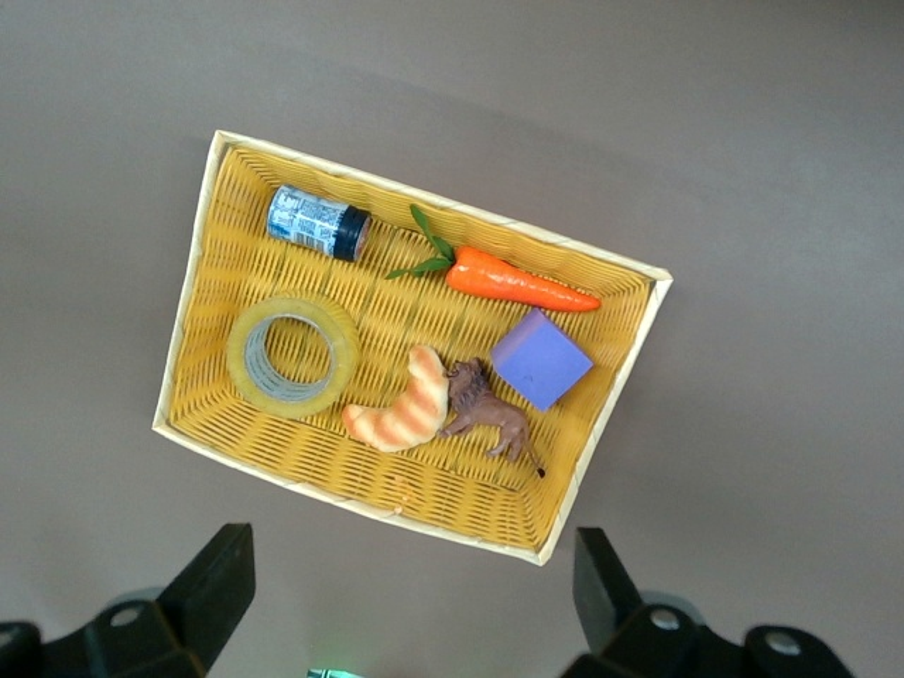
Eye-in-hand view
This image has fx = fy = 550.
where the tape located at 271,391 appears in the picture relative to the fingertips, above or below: above
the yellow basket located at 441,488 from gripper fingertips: 386mm
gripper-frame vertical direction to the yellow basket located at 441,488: down
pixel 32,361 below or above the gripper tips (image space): above
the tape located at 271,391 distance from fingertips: 377mm
